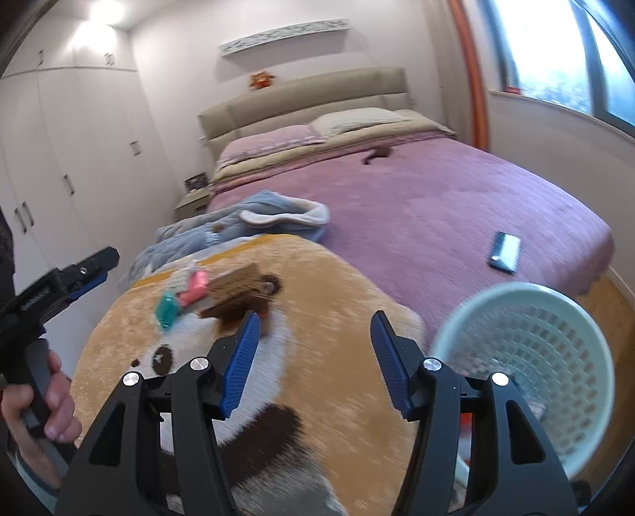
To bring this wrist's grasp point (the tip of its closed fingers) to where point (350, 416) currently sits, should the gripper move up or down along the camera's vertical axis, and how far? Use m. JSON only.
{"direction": "down", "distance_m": 0.098}

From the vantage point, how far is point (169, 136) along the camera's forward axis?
1.811 meters

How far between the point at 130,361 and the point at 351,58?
98.39 inches

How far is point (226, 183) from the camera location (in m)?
1.423

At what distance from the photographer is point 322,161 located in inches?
56.34

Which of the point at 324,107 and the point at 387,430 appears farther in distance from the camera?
the point at 324,107

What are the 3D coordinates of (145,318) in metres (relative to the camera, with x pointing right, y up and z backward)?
(-0.291, -0.103, -0.332)

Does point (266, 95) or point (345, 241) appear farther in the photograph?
point (266, 95)

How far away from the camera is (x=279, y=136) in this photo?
1501 millimetres

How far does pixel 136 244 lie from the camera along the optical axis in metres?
1.344

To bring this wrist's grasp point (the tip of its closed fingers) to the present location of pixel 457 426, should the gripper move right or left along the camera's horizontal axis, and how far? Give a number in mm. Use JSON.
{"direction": "right", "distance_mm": 37}

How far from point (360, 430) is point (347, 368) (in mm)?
62

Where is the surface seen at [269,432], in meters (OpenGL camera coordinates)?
(-0.043, -0.157, -0.177)

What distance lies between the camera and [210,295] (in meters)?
0.291

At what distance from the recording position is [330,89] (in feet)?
5.560

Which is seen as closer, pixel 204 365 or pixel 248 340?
pixel 204 365

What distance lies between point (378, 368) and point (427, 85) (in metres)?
2.674

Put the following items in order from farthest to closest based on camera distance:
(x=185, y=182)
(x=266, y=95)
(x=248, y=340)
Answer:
(x=185, y=182) > (x=266, y=95) > (x=248, y=340)

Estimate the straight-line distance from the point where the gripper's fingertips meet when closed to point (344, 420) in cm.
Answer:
11.2

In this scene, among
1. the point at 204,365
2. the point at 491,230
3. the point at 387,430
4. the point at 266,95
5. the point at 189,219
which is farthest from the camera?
the point at 266,95

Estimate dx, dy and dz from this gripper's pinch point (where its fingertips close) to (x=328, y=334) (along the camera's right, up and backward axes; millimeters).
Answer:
(11, -42, -116)

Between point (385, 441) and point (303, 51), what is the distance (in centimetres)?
245.0

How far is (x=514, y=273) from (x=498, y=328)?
28.8 cm

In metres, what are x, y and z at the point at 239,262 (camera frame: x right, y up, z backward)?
(-0.124, -0.007, -0.378)

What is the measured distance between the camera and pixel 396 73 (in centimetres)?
166.2

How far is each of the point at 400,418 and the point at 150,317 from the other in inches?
15.24

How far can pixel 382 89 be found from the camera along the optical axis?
1.739 metres
